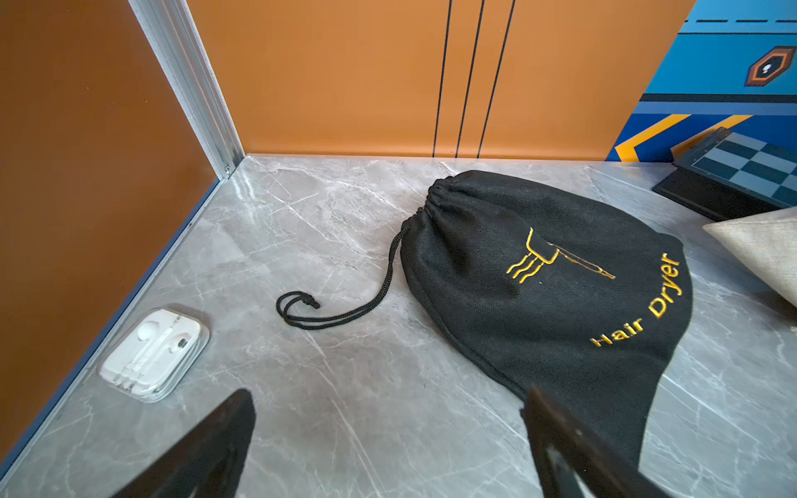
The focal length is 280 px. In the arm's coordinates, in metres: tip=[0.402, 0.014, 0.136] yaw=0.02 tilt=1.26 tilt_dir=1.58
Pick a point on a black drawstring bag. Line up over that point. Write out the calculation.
Black drawstring bag: at (549, 284)
Spot straight below the gripper: (388, 469)
Gap right in the image ≈ 0.106 m
Gap up in the image ≈ 0.080 m
Image right, in the arm's axes = (cos(yaw), sin(yaw)) = (cos(0.02), sin(0.02)) = (1.000, 0.020)
Image up, in the arm's axes = (-sin(yaw), cos(yaw)) = (-0.020, 1.000)
Move = gap right × image right + gap up × image up = 0.106 × (1.000, 0.020) + 0.080 × (-0.020, 1.000) = (0.104, 0.082) m
Target = tip + move = (0.402, 0.014) + (0.104, 0.082) = (0.506, 0.096) m
Length of the move = √(0.104² + 0.082²) = 0.132 m
Lined up already (within 0.02 m)? 0.132 ≥ 0.02, so no
